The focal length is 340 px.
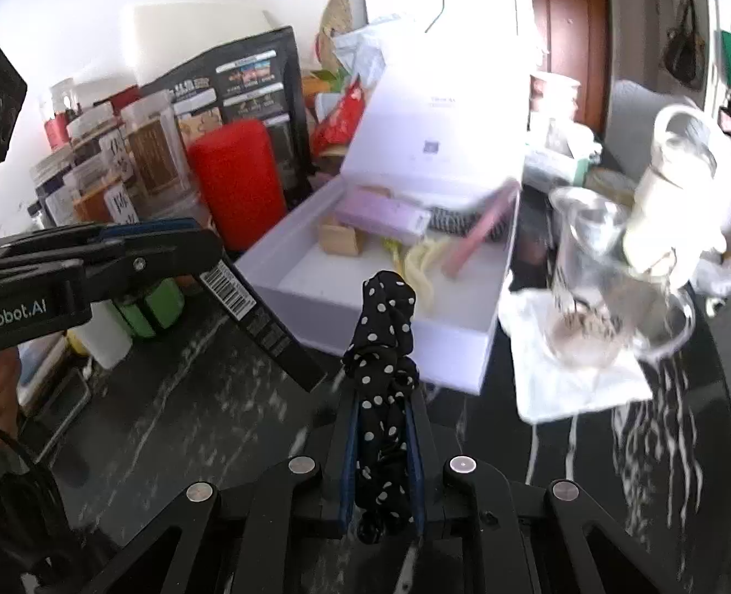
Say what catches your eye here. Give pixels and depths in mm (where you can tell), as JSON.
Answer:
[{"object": "glass mug", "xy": [603, 287]}, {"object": "black polka-dot scrunchie", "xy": [384, 341], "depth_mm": 117}, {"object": "white napkin", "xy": [570, 385], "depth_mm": 211}, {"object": "open lilac box", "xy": [444, 352], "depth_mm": 213}, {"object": "black lip-gloss box", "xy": [266, 320], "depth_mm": 169}]

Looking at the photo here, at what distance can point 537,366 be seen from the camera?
0.228 m

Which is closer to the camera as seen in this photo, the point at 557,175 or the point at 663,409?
the point at 663,409

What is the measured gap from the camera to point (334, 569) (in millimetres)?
147

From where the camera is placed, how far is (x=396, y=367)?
11.4cm

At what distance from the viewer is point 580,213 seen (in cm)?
19.9

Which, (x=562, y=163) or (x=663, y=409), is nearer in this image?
(x=663, y=409)

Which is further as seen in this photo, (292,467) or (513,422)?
(513,422)

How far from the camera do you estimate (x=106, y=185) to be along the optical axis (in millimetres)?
231

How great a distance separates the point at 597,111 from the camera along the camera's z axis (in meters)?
2.622

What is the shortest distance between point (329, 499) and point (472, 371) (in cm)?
16.7

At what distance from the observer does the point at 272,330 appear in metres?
0.172

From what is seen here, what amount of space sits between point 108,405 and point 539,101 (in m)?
0.675

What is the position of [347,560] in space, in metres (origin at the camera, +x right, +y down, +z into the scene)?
(-0.013, 0.151, 0.151)

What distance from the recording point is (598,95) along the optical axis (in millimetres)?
2495

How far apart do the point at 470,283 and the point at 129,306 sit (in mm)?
340

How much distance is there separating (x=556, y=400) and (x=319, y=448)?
194 millimetres

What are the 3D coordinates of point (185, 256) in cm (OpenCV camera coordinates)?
(-7.3, -1.7, 12.3)
